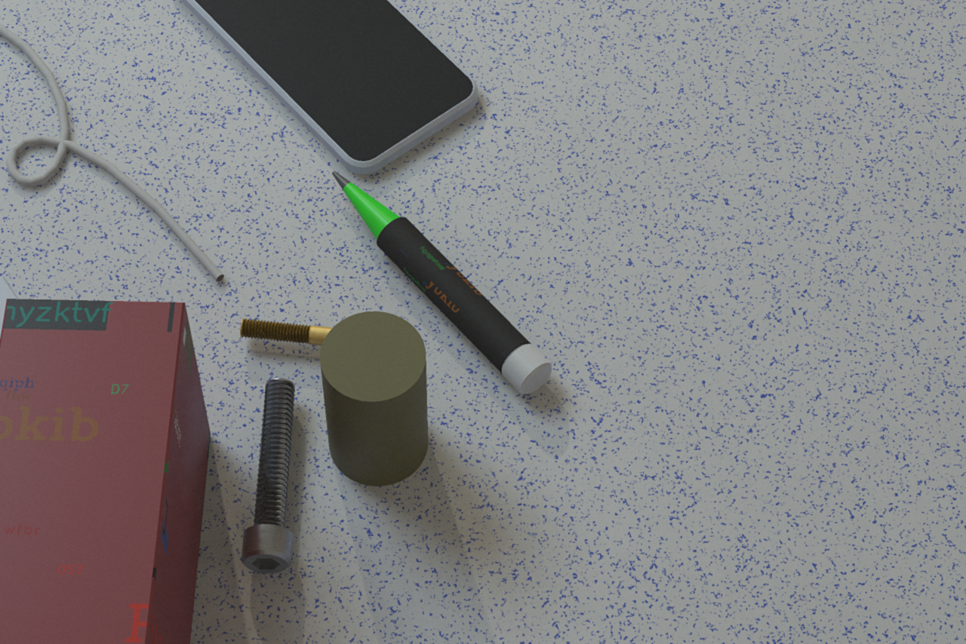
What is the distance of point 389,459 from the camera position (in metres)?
0.827

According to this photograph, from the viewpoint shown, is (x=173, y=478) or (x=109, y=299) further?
(x=109, y=299)

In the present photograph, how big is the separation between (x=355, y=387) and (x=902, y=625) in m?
0.221

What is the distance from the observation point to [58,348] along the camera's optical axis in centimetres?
76.3

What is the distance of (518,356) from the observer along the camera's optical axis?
2.809 ft

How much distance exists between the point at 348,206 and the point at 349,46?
0.079 metres

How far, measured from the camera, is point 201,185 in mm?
919

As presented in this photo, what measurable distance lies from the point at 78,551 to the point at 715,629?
0.241 metres

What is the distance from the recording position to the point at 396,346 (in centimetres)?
80.1

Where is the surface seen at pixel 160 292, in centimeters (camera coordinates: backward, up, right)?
(-89.0, 1.2, -13.1)

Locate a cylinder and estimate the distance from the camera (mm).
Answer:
[375,397], 790 mm

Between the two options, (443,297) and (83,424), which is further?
(443,297)

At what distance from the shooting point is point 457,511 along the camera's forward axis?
32.98 inches

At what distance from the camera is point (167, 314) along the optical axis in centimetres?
77.1

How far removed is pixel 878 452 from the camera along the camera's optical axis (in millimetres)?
853

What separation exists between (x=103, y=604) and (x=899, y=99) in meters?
0.428

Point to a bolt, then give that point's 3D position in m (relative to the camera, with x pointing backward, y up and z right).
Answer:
[272,484], at (-0.827, -0.061, -0.080)

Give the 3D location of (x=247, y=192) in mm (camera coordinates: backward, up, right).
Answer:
(-917, 54, -99)
